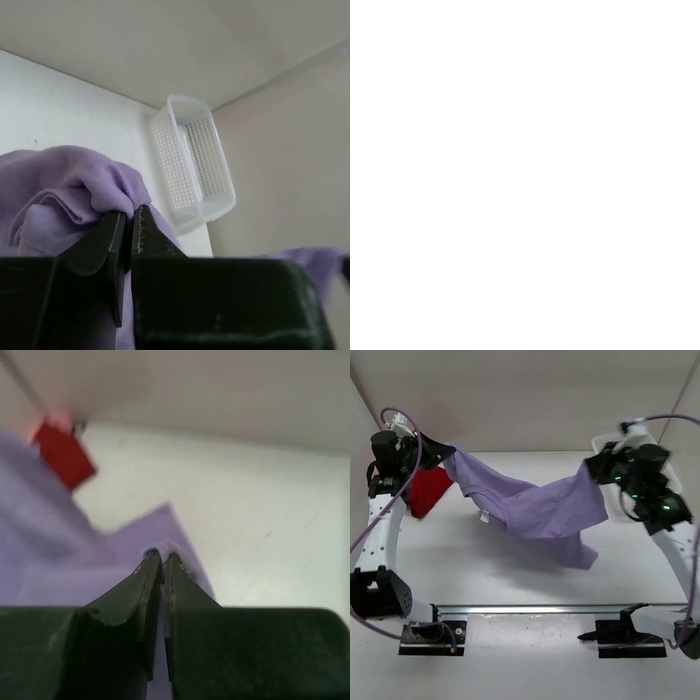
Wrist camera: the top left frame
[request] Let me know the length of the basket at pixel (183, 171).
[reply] Best guess, 0.341 meters.
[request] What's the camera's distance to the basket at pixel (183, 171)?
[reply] 0.730 meters from the camera.
